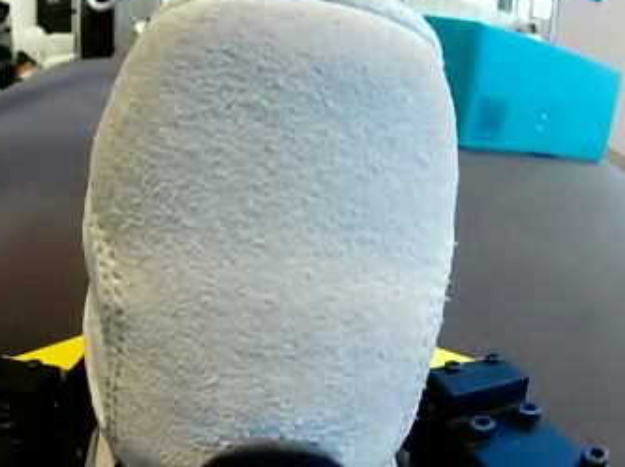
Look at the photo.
Between pixel (248, 184) and pixel (66, 19), the one closer to the camera is pixel (248, 184).
Between pixel (119, 17) and pixel (380, 74), the one closer to the camera is pixel (380, 74).
Between pixel (530, 220) and pixel (541, 72), the one closer to the camera is pixel (530, 220).
From where the picture was taken, pixel (564, 53) is about 37.6 cm away.
The real-world distance between pixel (541, 72) and pixel (380, 74) is approximately 45.0 cm.
The distance from pixel (530, 220) to pixel (119, 17) is 326.3 cm.
Pixel (66, 19) and pixel (564, 53) sit about 500.4 cm from each other.
